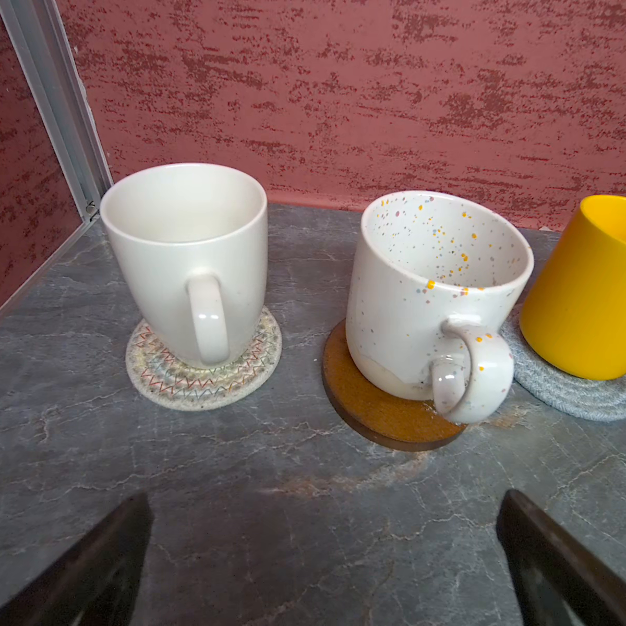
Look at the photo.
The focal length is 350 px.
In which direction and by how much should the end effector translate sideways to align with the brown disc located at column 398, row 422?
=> 46 millimeters right
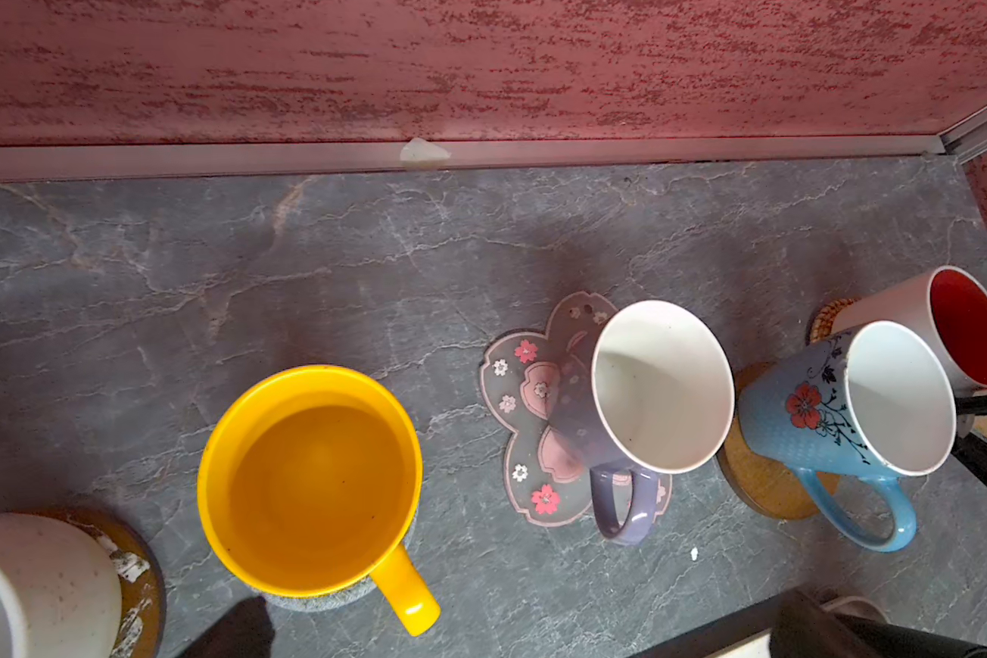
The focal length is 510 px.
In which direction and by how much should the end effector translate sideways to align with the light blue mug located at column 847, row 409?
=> 176 millimeters right
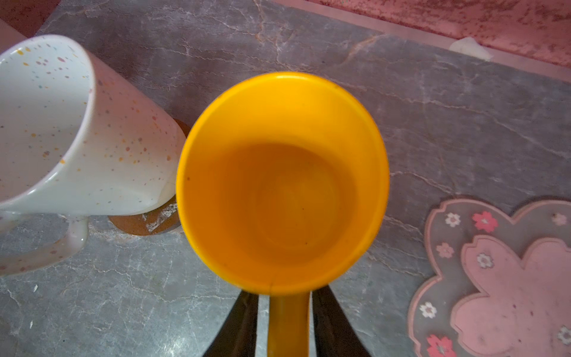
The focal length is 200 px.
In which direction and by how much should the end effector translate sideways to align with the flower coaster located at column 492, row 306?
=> 146 millimeters right
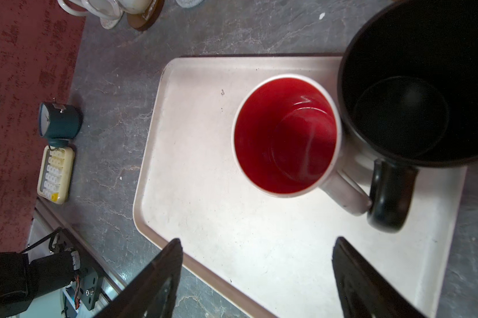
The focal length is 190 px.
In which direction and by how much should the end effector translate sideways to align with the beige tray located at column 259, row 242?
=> 4 millimeters right
